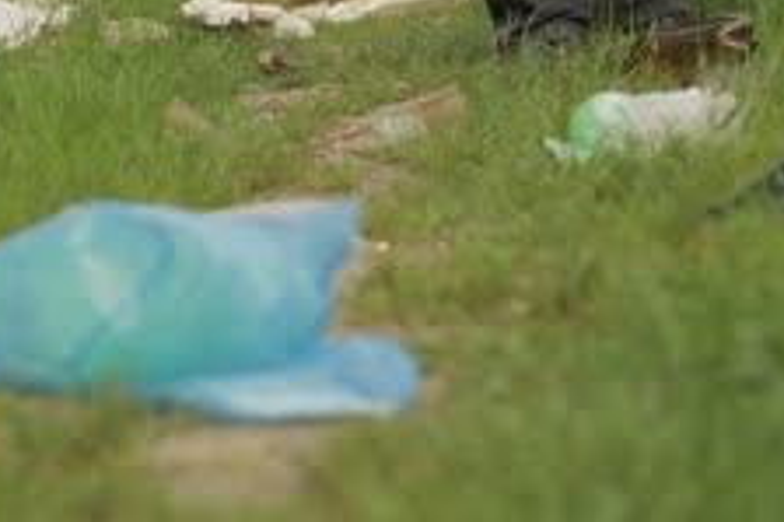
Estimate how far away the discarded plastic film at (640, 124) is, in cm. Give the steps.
Edge pixels: (543, 140), (737, 111)
Real size ≈ 33.8 cm
Size in pixels = √((737 − 543)² + (140 − 111)²) = 196 px
Focal length ≈ 4930 px
Depth = focal length × real size ÷ size in pixels = 4930 × 33.8 ÷ 196 = 850.2 cm
